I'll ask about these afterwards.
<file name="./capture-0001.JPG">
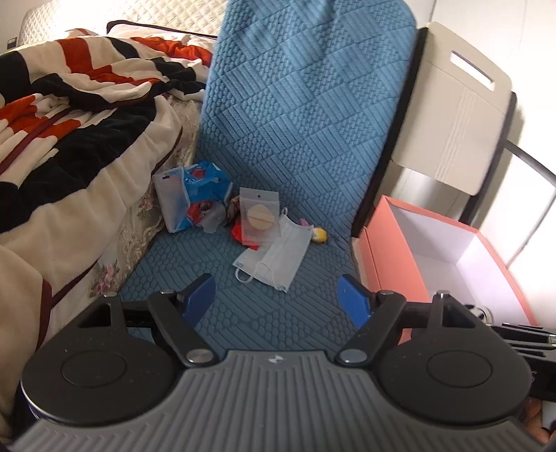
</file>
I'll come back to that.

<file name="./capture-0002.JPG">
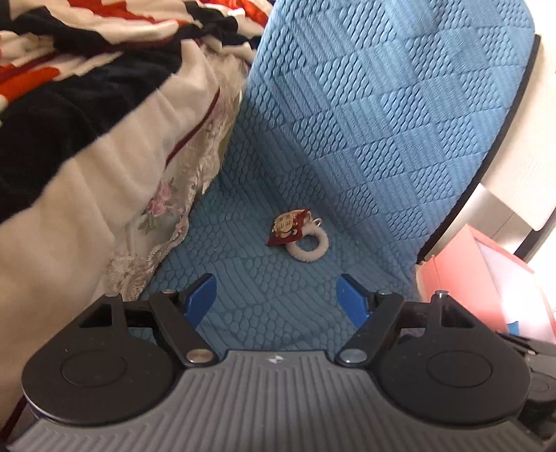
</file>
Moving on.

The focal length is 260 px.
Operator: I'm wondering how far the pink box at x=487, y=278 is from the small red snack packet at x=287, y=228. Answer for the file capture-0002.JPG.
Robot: ~11.9 inches
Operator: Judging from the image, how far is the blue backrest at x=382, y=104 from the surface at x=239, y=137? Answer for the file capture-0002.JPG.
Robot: ~8.1 inches
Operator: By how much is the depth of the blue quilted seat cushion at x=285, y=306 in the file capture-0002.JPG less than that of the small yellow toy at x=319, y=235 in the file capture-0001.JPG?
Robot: 9.2 inches
